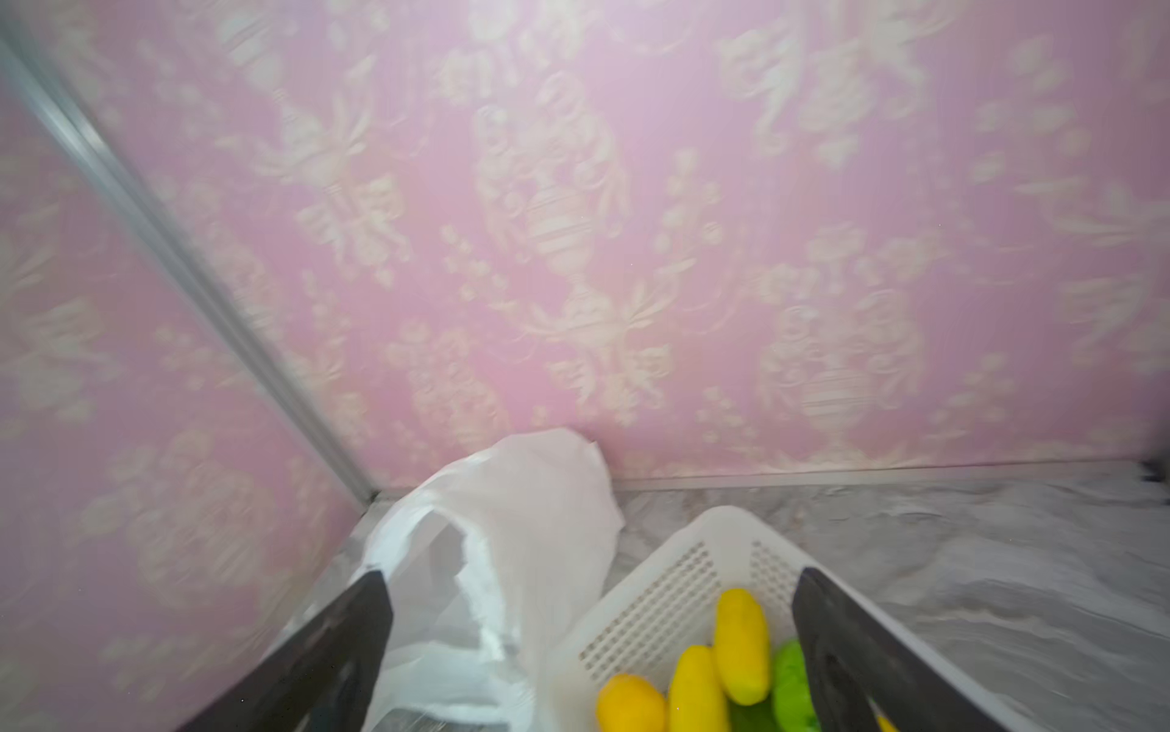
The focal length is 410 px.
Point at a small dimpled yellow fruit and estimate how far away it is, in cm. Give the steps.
Pixel: (631, 705)
Edges: (597, 703), (666, 703)
Span in pixels = 666 - 597 = 69 px
Real span ≈ 6.2 cm
Distance = focal length · real span / span in pixels = 410 · 6.2 / 69 = 36.8 cm
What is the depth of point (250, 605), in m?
0.664
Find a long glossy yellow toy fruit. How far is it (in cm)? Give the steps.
Pixel: (741, 623)
Edges: (714, 650), (768, 644)
Span in pixels = √((768 - 714)² + (650 - 644)²) = 54 px
Real span ≈ 4.7 cm
Distance = focal length · real span / span in pixels = 410 · 4.7 / 54 = 35.7 cm
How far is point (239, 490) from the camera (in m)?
0.669
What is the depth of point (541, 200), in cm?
47.5
